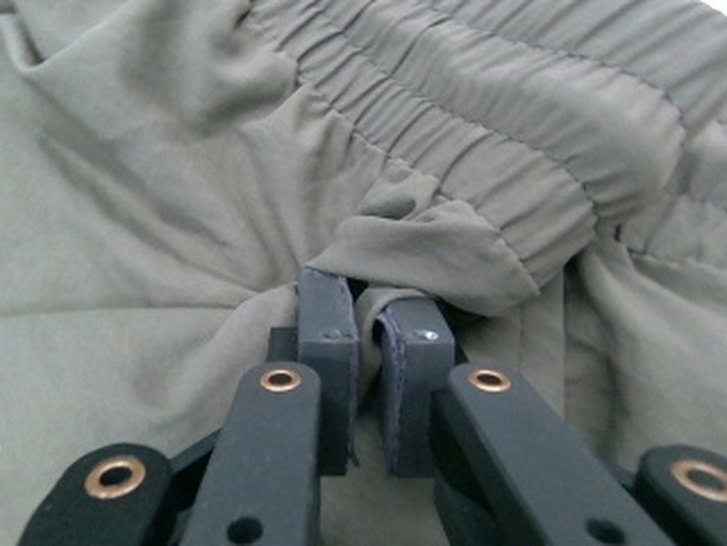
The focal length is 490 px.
[request] Say which is more distant from the camera: the spot at x=137, y=387 or the spot at x=385, y=305.
[reply] spot at x=137, y=387
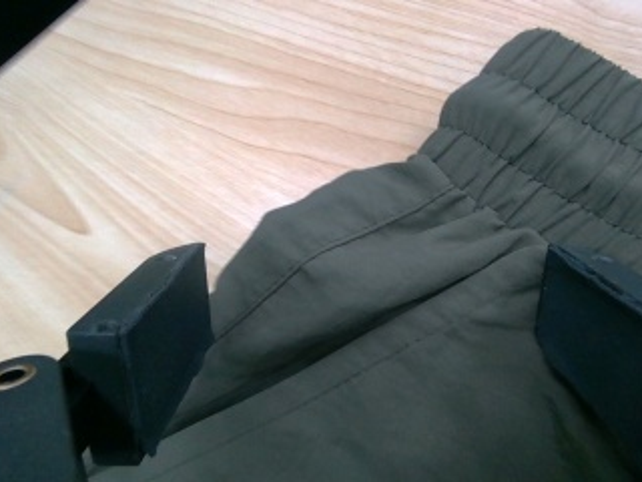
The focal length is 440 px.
[request] Say which is more distant from the camera: the spot at x=131, y=35 or the spot at x=336, y=378.
[reply] spot at x=131, y=35
